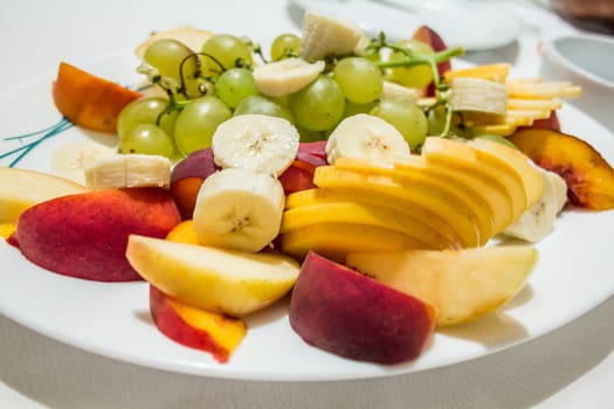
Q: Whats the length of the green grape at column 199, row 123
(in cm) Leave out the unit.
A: 2.8
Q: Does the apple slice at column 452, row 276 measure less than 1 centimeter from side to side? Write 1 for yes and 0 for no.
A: 0
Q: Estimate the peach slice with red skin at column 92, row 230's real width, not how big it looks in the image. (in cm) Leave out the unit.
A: 3.1
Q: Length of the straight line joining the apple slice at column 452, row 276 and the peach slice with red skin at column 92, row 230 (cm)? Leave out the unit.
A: 12.4
